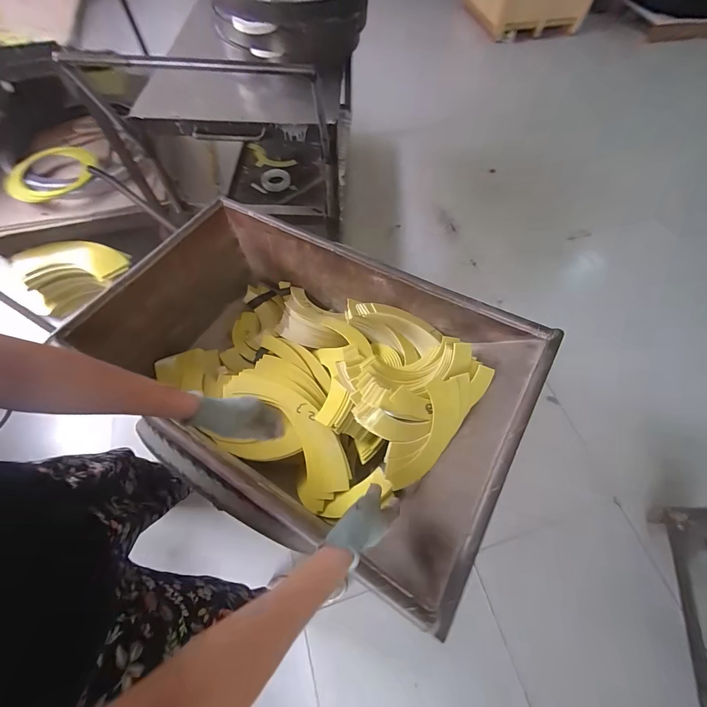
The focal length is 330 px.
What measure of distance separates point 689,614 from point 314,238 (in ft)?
4.981

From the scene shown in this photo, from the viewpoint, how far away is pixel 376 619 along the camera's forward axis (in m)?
1.210

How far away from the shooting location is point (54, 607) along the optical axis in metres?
0.373

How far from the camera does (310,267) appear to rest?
3.243 ft

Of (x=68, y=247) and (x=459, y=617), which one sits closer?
(x=459, y=617)

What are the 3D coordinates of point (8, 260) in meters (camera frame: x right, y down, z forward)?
(-1.591, -0.428, 1.521)

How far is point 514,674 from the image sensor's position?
41.03 inches

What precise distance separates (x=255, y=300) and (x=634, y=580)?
5.071 feet

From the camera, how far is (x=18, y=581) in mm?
373

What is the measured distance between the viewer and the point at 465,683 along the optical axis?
105.7cm

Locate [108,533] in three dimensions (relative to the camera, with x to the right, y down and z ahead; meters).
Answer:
(-0.331, 0.243, 0.445)

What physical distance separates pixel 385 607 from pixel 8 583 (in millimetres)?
1216

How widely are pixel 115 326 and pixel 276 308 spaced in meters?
0.468

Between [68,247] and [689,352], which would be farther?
[68,247]

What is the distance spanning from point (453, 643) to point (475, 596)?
16.9cm

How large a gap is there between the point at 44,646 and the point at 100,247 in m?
1.649

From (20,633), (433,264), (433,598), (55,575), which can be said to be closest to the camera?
(20,633)

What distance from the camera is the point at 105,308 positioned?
0.937m

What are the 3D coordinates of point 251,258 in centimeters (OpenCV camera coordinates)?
(-34.0, -31.8, 110.2)

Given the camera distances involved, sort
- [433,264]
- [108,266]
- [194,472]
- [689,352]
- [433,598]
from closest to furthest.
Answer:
[433,598]
[194,472]
[689,352]
[108,266]
[433,264]

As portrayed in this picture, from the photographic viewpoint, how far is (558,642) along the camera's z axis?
106.5 cm

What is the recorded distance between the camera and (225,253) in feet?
3.317

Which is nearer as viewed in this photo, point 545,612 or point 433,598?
point 433,598
